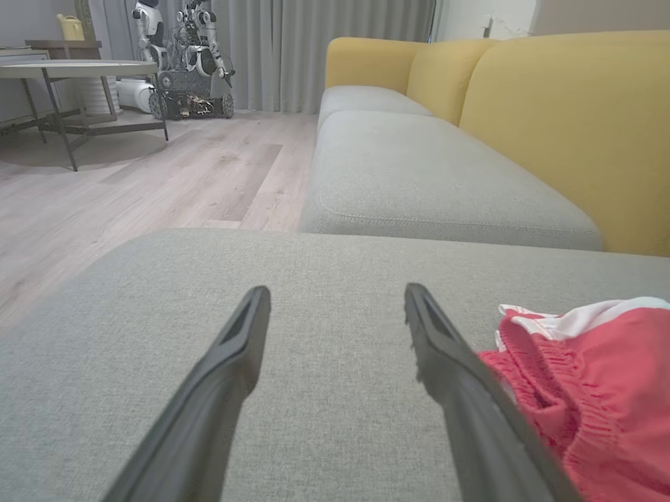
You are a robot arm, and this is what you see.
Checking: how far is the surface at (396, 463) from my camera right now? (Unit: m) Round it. 0.18 m
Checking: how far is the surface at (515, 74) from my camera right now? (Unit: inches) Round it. 42 in
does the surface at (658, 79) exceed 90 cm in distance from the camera Nope
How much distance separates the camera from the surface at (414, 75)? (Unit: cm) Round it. 235 cm
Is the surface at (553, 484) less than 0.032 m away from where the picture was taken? Nope
